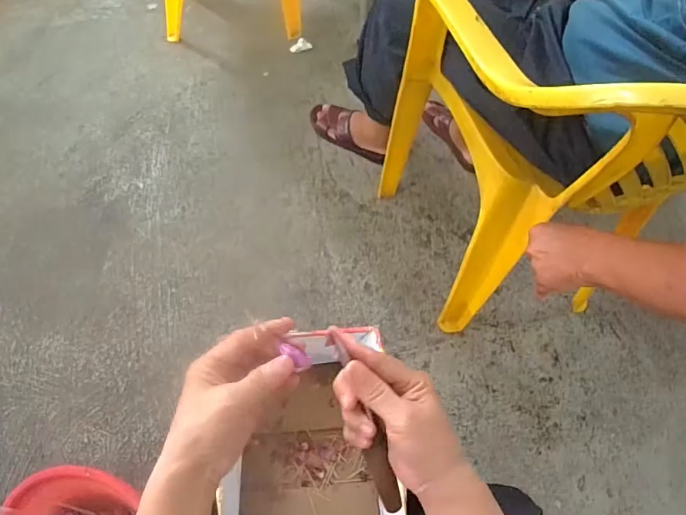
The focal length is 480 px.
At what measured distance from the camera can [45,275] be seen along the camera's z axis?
3.084 feet

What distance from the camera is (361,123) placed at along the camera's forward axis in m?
1.128

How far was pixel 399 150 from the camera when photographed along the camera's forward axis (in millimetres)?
963

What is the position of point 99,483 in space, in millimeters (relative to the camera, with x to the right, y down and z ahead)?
(-398, 379, 651)

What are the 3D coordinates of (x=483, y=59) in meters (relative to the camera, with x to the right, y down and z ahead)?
(0.170, -0.232, 0.506)

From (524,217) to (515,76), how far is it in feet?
0.933

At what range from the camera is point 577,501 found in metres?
0.803

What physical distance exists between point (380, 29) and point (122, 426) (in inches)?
35.27

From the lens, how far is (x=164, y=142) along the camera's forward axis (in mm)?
1154

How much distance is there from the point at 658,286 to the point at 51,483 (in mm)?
909

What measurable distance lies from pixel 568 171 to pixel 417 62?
0.319 meters

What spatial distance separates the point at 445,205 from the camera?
1.127 metres

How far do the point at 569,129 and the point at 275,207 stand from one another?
687mm

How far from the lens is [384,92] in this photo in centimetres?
87.2

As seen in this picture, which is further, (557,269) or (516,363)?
(516,363)

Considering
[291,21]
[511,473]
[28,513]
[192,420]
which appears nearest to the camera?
[192,420]

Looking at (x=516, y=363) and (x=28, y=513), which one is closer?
(x=28, y=513)

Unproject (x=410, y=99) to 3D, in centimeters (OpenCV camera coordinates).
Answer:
(13.0, -29.1, 83.9)

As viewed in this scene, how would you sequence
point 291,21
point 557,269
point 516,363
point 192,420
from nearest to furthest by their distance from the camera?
point 192,420, point 557,269, point 516,363, point 291,21

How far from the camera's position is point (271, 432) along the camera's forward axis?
82.5cm

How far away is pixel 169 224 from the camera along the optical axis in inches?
40.58

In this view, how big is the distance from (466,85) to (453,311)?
43.3 cm
